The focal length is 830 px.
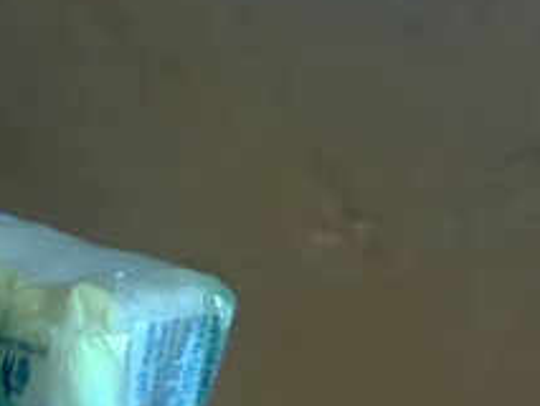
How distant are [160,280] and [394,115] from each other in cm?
13.5

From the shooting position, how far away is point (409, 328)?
267 millimetres

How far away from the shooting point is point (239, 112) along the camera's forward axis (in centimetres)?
22.4

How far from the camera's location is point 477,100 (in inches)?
8.33

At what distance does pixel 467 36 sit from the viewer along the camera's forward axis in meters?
0.20

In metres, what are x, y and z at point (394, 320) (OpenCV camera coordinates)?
(0.037, 0.037, 0.266)

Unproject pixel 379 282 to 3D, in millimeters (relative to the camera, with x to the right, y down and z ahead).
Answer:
(31, 24, 256)

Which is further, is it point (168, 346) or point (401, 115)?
point (401, 115)

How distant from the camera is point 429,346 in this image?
271 mm

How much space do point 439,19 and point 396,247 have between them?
0.234 ft

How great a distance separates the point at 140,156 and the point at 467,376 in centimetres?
12.6

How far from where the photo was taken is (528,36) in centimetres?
19.9

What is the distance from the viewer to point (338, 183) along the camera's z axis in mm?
235

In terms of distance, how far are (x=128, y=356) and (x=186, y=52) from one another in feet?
0.47

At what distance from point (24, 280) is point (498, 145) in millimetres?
160

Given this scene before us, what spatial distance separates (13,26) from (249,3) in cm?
6.5

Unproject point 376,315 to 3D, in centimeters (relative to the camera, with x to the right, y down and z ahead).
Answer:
(3.1, 3.5, 26.6)

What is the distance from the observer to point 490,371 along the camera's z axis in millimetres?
274

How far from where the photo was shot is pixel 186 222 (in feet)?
0.83
